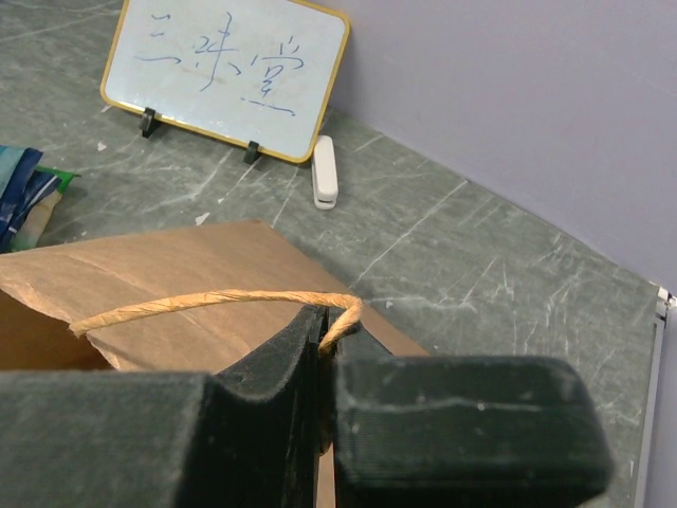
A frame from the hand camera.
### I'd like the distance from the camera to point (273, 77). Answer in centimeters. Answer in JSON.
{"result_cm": 56.3}

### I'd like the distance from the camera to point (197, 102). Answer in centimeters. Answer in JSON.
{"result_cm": 56.1}

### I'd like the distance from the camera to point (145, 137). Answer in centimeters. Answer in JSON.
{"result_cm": 57.1}

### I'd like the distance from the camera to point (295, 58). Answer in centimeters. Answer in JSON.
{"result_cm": 56.2}

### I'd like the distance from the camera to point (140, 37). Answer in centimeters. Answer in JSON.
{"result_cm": 55.4}

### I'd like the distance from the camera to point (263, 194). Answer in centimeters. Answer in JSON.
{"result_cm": 56.6}

